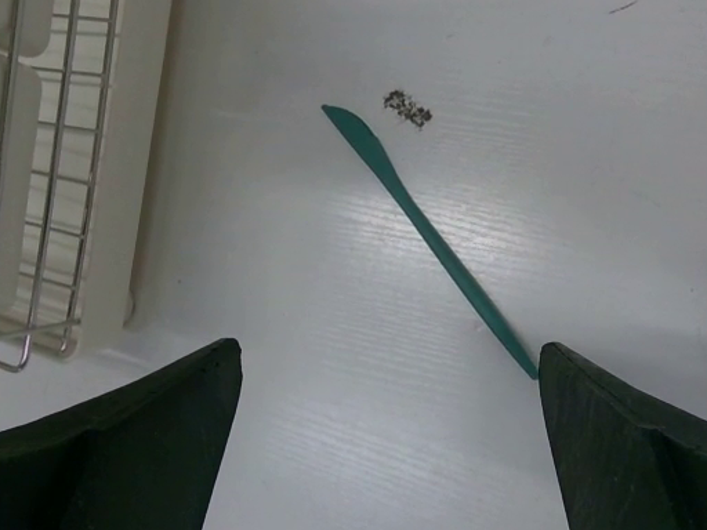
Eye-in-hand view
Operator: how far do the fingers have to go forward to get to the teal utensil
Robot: approximately 174 mm
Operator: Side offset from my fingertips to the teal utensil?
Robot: left by 23 mm
